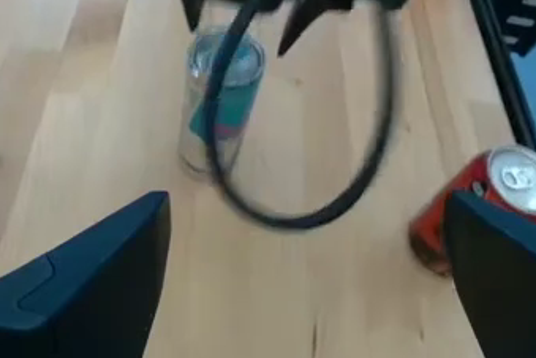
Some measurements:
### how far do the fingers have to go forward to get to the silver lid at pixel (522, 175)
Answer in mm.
224 mm forward.

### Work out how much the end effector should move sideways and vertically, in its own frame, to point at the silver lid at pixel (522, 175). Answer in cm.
Shift 18 cm to the right and 10 cm down.

